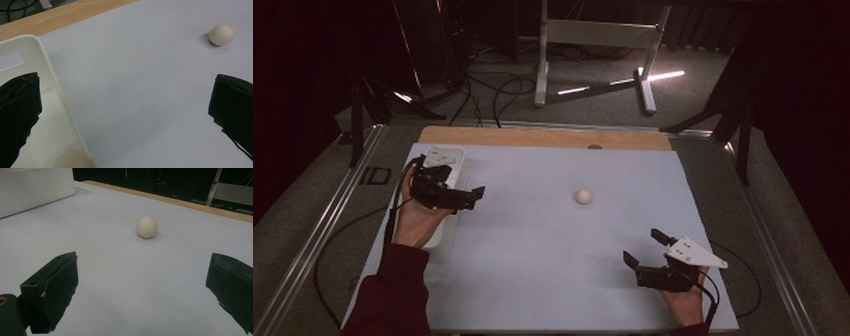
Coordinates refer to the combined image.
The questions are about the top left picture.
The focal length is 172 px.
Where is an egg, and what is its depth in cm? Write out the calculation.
Position in the image: (222, 34)
Endpoints: (216, 25), (226, 44)
Apparent size = √((226 − 216)² + (44 − 25)²) = 21 px
Actual size ≈ 4.0 cm
Distance = focal length × actual size ÷ apparent size = 172 × 4.0 ÷ 21 = 32.8 cm
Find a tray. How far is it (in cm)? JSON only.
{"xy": [36, 62], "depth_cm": 24.7}
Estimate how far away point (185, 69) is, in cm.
30.6
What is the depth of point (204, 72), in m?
0.302
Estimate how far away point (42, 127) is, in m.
0.245
